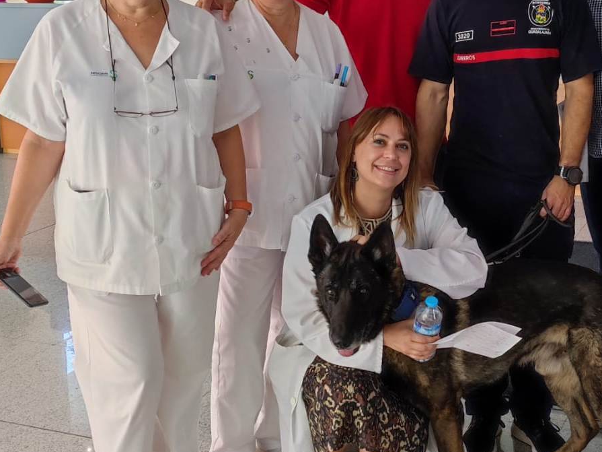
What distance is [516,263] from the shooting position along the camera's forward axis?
93.7 inches

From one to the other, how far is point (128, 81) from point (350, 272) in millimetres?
638

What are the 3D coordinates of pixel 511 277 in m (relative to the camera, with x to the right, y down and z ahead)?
(0.52, 0.13, 2.35)

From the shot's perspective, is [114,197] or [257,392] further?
[257,392]

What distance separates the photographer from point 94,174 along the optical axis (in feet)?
6.92

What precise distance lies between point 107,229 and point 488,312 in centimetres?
90

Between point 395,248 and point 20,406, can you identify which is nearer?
point 395,248

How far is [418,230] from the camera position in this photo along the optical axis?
7.62 ft

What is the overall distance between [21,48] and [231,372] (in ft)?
16.7

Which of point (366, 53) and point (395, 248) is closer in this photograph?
point (395, 248)

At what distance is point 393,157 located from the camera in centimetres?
223

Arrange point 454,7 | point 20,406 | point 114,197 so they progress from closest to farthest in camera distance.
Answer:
point 114,197 → point 454,7 → point 20,406

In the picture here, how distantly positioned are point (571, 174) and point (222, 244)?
924 millimetres

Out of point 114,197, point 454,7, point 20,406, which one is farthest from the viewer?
point 20,406

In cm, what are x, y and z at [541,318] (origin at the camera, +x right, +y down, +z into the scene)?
(59, 23, 233)

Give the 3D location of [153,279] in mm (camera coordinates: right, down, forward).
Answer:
(-315, 115, 2160)

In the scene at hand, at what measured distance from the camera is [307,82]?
243cm

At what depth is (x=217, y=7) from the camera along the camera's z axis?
8.19ft

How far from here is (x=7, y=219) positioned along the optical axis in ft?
7.22

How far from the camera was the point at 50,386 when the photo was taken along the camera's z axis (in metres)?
3.36

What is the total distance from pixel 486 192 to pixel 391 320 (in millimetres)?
519

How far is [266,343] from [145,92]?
0.80 meters

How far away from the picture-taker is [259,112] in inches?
95.9
